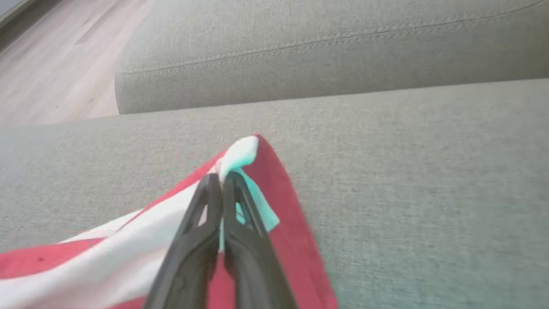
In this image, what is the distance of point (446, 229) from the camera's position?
14.8 cm

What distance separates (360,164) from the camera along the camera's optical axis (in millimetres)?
184

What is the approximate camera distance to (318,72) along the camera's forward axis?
1.223 feet

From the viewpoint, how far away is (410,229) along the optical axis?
0.150 m

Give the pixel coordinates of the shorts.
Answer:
(57,304)

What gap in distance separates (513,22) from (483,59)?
0.040 metres

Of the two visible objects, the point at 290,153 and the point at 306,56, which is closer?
the point at 290,153

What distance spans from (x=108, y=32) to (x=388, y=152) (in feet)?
5.668

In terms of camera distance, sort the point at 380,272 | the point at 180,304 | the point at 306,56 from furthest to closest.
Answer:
the point at 306,56 > the point at 380,272 > the point at 180,304

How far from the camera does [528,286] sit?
0.126m

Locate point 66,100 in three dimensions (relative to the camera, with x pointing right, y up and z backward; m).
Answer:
(-0.799, 0.209, -1.153)

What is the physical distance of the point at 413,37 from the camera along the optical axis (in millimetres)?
346

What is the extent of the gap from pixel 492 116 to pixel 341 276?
4.98 inches

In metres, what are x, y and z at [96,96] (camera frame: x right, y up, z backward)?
(-0.648, 0.212, -1.112)

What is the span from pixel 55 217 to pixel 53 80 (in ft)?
4.724

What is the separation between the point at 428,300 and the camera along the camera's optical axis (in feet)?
0.421

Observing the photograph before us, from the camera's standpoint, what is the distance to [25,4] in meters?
1.996

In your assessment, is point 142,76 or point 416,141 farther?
point 142,76
